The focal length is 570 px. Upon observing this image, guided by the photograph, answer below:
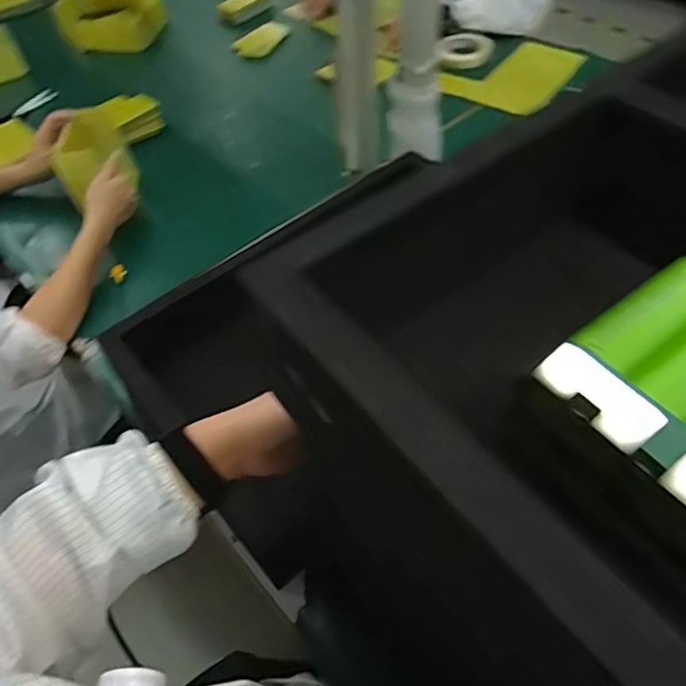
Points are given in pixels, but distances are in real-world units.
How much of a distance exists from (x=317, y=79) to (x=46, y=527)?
1.240m

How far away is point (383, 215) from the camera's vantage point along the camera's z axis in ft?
0.996

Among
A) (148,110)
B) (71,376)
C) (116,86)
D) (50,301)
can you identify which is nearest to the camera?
(50,301)

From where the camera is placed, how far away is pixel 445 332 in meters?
0.501

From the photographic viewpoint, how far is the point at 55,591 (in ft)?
1.196

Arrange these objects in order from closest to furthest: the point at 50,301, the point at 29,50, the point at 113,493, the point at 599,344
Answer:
1. the point at 599,344
2. the point at 113,493
3. the point at 50,301
4. the point at 29,50

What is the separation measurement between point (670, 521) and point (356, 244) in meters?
0.192

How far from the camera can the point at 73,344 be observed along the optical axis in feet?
2.806

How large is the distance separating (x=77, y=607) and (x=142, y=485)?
8.5 centimetres

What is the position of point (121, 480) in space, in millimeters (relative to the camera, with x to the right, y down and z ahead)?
(-152, 95, 390)

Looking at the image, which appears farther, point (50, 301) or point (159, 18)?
point (159, 18)

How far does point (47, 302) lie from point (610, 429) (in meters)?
0.834

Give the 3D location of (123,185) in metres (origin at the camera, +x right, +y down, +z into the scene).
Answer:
(-0.377, -0.270, 0.975)

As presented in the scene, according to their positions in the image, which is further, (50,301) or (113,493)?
(50,301)

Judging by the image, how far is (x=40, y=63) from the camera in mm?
1524

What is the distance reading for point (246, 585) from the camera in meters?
0.609

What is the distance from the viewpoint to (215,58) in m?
1.436

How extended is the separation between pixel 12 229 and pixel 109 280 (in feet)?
0.902

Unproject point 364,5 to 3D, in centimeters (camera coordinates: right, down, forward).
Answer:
(3.1, -50.3, 84.7)

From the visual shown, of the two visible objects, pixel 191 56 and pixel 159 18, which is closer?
pixel 191 56

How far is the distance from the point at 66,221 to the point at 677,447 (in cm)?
110.4

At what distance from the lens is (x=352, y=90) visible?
979 mm

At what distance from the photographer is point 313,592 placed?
24.43 inches
